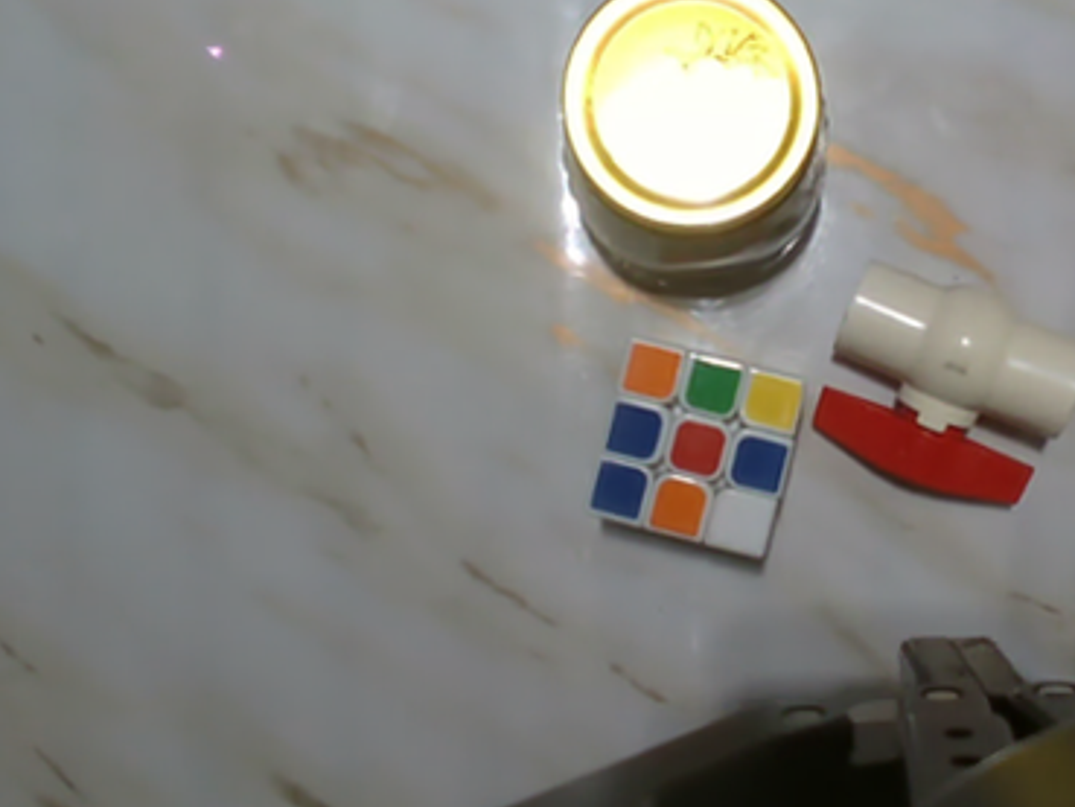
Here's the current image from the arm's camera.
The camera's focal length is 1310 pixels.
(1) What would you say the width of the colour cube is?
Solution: 5.4 centimetres
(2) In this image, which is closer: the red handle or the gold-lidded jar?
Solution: The gold-lidded jar
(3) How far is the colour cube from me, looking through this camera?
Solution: 38.6 centimetres
